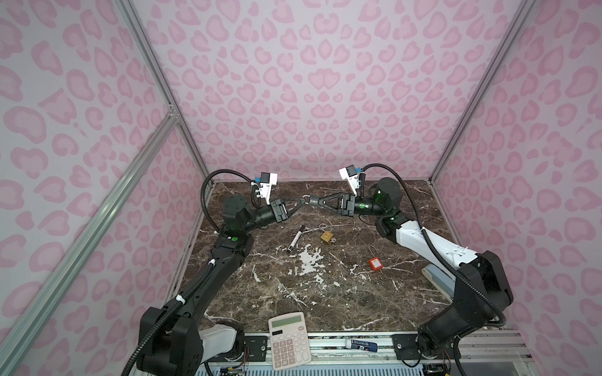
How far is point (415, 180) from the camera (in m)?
1.238
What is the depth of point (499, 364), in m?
0.742
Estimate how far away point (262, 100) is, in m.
0.948
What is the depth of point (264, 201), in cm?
65.2
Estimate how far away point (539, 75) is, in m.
0.705
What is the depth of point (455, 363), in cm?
59.2
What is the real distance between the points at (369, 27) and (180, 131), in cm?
82.7
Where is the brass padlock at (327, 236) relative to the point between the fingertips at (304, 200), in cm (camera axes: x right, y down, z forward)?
9.2, 15.2, 31.2
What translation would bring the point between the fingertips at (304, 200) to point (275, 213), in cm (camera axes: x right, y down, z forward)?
-7.6, 3.3, -6.7
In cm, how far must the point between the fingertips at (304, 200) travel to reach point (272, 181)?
10.8
